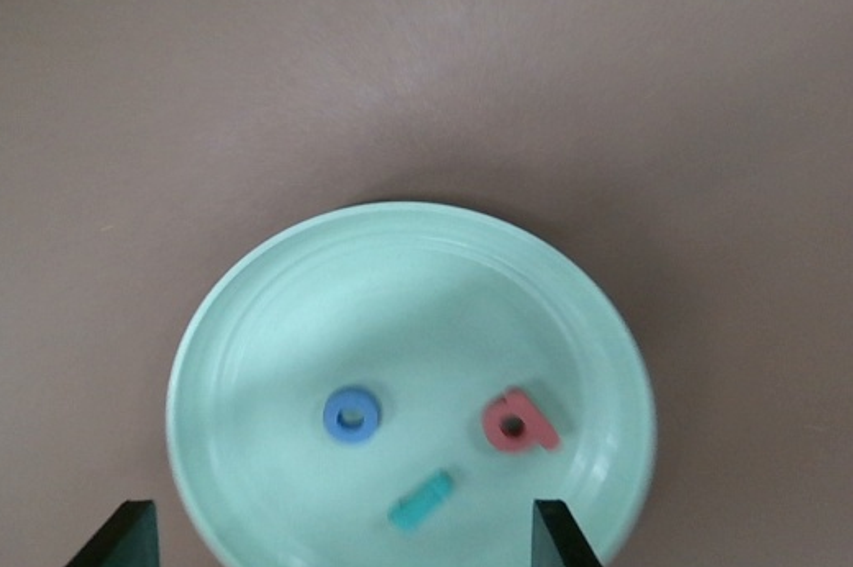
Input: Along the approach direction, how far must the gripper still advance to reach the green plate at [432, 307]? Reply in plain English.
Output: The forward offset of the green plate at [432, 307] from the gripper's fingertips along the tool axis is 0.101 m.
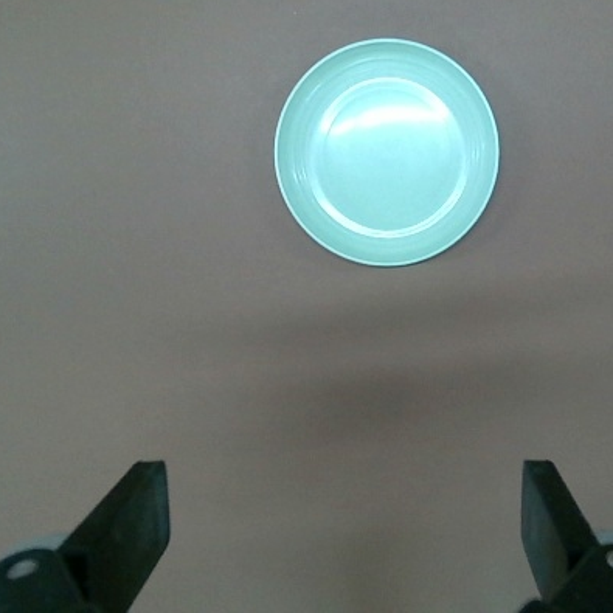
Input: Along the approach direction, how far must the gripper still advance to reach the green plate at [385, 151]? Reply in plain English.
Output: The forward offset of the green plate at [385, 151] from the gripper's fingertips along the tool axis is 0.394 m.
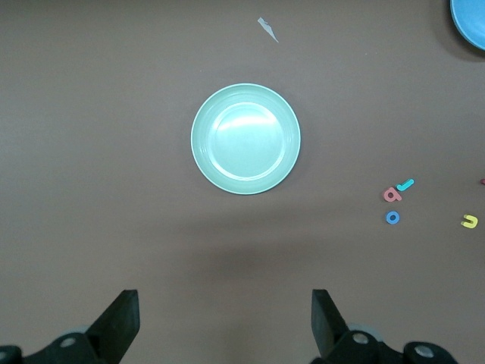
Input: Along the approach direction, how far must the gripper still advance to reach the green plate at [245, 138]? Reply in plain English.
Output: The forward offset of the green plate at [245, 138] from the gripper's fingertips along the tool axis is 0.394 m.
